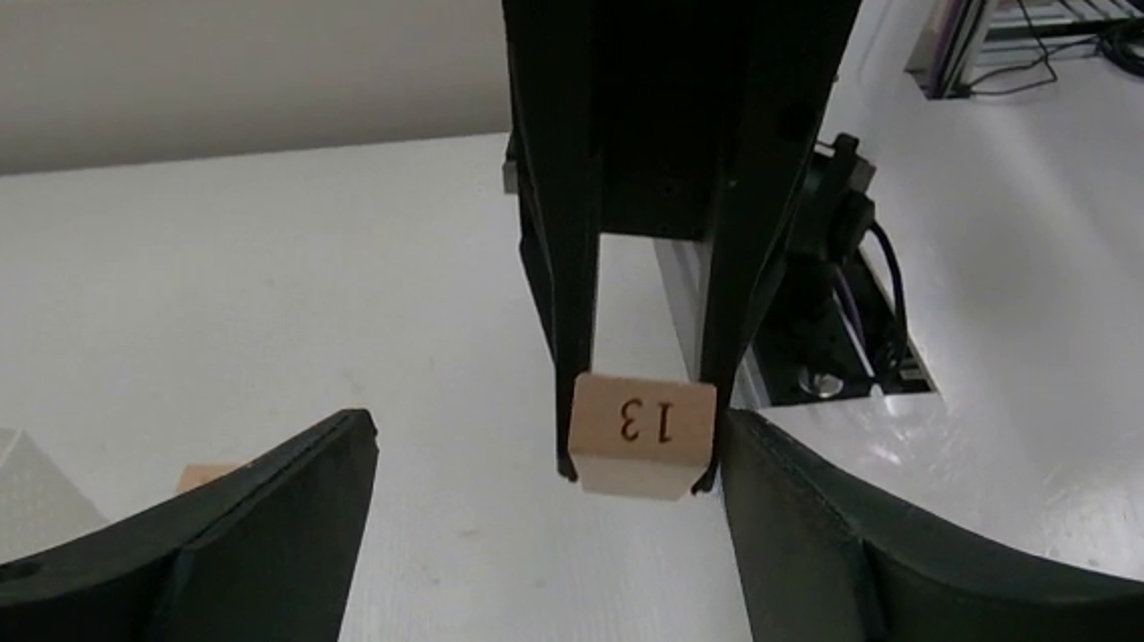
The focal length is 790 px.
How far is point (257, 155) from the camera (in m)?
0.74
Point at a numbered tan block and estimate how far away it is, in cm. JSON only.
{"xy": [639, 432], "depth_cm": 14.8}
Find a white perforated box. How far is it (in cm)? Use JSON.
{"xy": [1, 502], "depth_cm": 38.7}
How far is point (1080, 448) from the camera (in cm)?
50.8
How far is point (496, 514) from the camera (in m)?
0.48
